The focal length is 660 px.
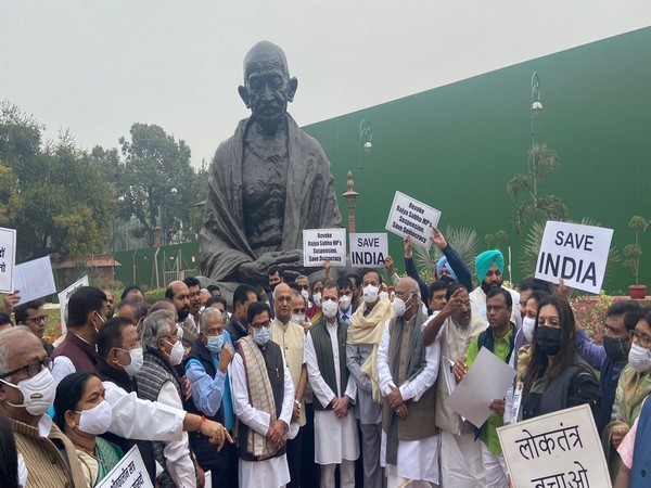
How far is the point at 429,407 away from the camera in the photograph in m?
4.96

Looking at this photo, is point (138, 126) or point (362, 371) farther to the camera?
point (138, 126)

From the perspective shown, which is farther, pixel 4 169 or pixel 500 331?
pixel 4 169

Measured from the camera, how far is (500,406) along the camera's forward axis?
4199mm

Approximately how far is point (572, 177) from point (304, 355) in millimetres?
12817

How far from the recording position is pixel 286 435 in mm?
5035

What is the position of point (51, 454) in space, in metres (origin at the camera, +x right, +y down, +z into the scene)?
(-1.04, 0.80, 2.52)

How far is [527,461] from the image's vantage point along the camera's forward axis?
3008 millimetres

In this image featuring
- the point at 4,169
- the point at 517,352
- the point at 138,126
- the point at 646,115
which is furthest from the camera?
the point at 138,126

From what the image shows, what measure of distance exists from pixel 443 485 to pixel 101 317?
2.73m

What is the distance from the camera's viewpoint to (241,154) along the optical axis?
34.0ft

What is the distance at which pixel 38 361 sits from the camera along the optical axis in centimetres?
263

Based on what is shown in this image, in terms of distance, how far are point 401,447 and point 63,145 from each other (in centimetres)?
3448

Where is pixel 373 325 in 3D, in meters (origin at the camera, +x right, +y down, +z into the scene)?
(0.41, 0.69, 5.59)

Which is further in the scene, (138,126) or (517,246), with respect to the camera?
(138,126)

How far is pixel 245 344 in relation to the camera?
489 centimetres

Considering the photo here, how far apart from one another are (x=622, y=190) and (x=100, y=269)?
2706cm

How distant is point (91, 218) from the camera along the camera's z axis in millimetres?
33688

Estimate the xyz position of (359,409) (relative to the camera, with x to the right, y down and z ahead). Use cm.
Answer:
(29, 141, 565)

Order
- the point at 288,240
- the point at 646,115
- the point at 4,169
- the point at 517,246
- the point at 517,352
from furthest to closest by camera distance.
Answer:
the point at 4,169, the point at 517,246, the point at 646,115, the point at 288,240, the point at 517,352

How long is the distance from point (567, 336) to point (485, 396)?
0.80 metres

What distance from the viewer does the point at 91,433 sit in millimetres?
2887

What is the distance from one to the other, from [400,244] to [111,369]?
17991 mm
